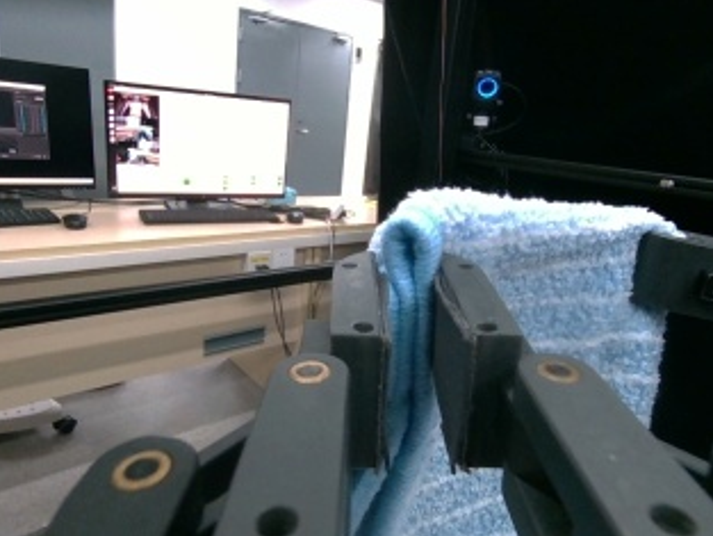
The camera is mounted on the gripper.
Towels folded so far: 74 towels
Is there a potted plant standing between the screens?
No, there isn't.

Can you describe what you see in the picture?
A dark gripper is holding a fluffy light-blue cloth, with a desk carrying monitors and keyboards in the background.

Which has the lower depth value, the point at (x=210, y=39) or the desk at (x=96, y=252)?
the desk at (x=96, y=252)

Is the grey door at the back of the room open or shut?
The grey door is shut.

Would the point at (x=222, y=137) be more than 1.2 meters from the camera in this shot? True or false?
true

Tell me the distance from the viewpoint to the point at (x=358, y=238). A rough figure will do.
1.7 meters

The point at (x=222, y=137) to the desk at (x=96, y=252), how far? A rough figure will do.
0.6 meters

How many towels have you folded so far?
74 towels

